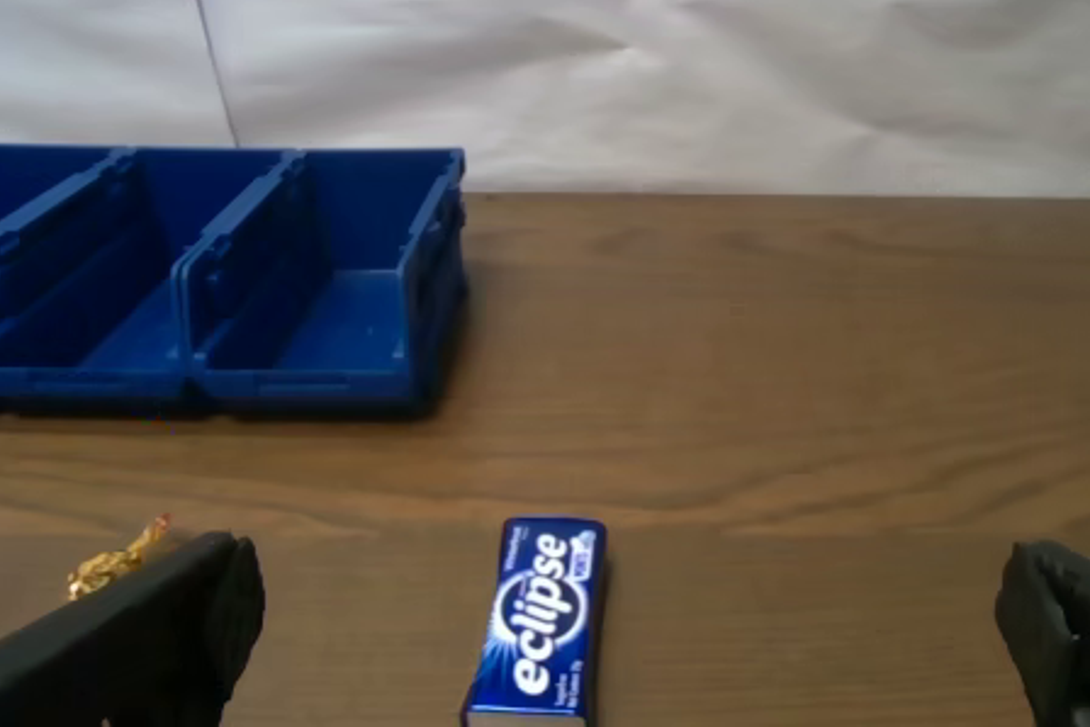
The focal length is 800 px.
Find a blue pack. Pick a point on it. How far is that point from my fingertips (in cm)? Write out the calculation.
Where the fingertips would meet: pixel (640, 542), depth: about 9.9 cm
Blue pack: pixel (531, 689), depth: about 23.6 cm
Ahead = object depth - fingertip depth = 23.6 - 9.9 = 13.7 cm
Right of the fingertips: about -3.2 cm
Down from the fingertips: about 8.6 cm
Total distance = sqrt(ahead^2 + right^2 + down^2) = sqrt(13.7^2 + (-3.2)^2 + 8.6^2) = 16.5 cm
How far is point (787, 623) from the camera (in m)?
0.284
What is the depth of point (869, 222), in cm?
57.3
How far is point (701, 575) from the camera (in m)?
0.301
